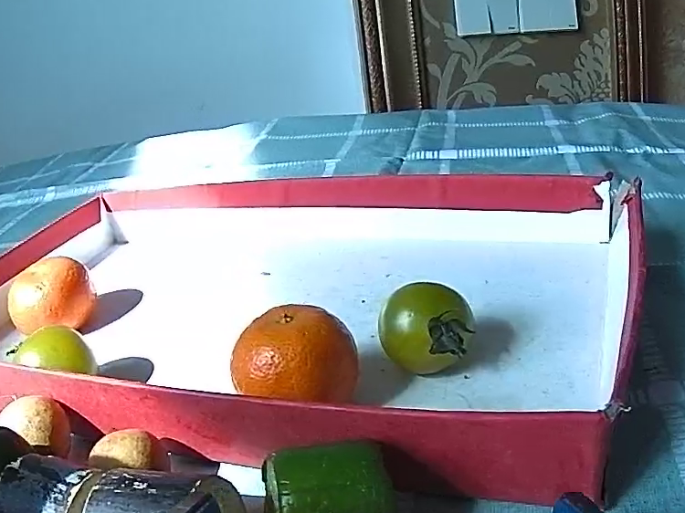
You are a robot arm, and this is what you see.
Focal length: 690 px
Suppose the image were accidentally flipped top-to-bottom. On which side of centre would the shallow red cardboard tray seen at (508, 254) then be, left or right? right
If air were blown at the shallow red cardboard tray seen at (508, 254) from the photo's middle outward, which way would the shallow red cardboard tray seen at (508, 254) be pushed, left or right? right
